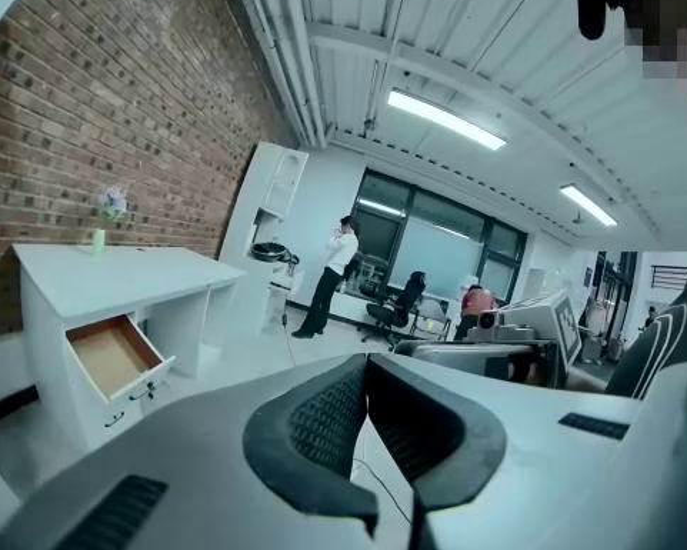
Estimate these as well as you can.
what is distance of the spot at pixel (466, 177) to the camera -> around 2.99 m
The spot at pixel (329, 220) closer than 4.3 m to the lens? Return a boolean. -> true
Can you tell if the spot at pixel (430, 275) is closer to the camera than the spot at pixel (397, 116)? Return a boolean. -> false
